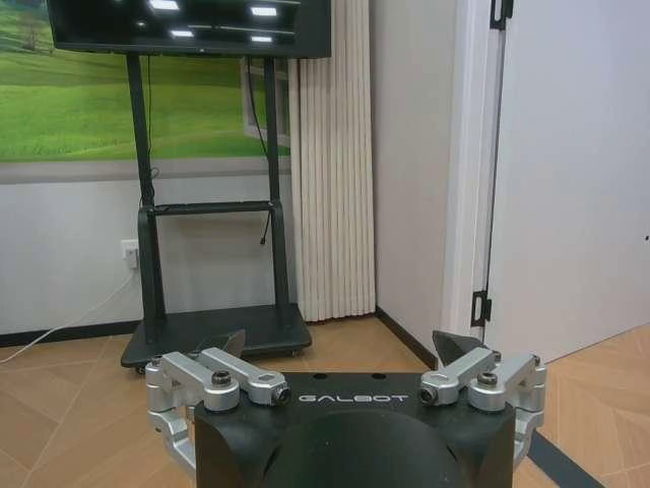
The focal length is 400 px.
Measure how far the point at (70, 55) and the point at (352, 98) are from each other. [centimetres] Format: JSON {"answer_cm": 113.4}
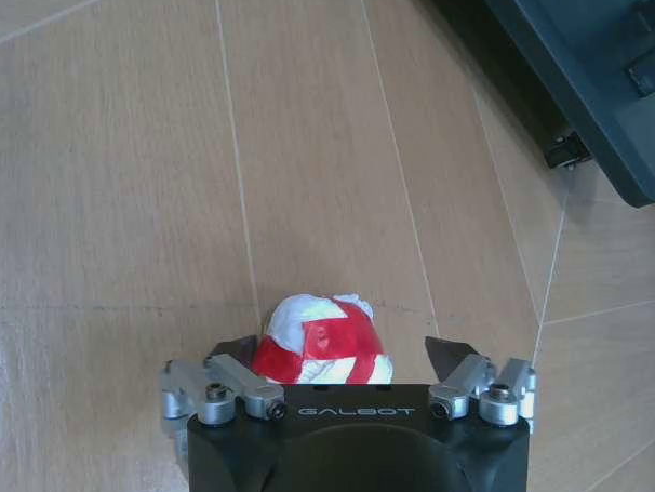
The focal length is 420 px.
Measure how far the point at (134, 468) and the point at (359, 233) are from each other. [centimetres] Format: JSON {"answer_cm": 18.0}
